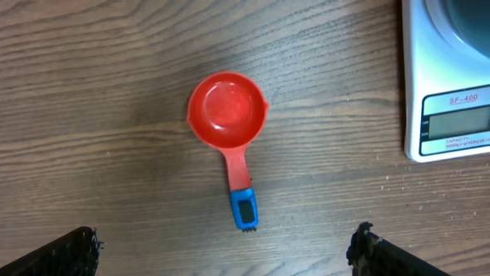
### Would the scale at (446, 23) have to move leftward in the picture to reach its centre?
yes

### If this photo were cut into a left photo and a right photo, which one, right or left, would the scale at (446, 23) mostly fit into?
right

